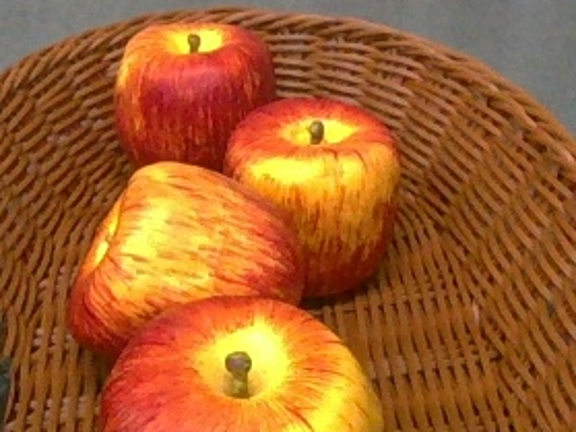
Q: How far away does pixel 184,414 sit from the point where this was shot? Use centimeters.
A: Around 18.4 centimeters.
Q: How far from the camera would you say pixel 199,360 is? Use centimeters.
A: Around 19.8 centimeters.
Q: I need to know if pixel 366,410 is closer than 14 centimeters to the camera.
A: No.
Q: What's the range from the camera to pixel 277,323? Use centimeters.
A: Around 21.2 centimeters.
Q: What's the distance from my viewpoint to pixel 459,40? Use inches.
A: Around 22.1 inches.
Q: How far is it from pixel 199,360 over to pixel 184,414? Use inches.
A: Around 0.7 inches.
